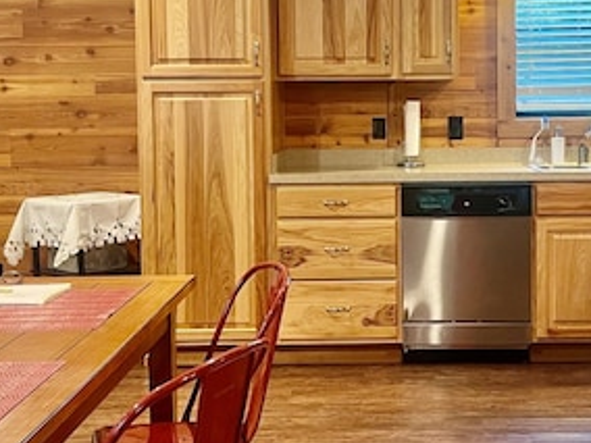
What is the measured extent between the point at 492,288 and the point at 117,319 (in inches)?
99.6

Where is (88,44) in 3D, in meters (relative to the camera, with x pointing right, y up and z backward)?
(-1.14, 0.99, -4.99)

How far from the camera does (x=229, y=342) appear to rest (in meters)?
4.33

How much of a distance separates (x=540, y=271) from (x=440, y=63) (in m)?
1.15

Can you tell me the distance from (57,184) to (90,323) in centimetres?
320

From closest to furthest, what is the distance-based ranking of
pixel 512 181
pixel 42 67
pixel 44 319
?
pixel 44 319 < pixel 512 181 < pixel 42 67

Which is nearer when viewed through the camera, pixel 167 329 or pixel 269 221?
pixel 167 329

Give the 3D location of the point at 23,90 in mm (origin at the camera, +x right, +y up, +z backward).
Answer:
(-1503, 737, -5061)

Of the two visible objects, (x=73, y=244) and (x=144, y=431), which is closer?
(x=144, y=431)

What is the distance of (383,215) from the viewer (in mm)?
4248

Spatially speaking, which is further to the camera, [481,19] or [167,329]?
[481,19]

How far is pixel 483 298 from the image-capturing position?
13.9 feet

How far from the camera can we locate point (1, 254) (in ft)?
17.1

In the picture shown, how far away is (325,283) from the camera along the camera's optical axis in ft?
14.1

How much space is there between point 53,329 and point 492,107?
3242 mm

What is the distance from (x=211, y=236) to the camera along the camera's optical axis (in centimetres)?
434

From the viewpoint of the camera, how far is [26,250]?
5.10 meters

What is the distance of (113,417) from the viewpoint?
12.4ft

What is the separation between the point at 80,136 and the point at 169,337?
113 inches

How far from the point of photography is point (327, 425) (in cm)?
361

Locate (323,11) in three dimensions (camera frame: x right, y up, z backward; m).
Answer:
(0.14, 1.06, -4.40)

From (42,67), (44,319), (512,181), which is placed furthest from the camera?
(42,67)

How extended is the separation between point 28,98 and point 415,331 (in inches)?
98.8
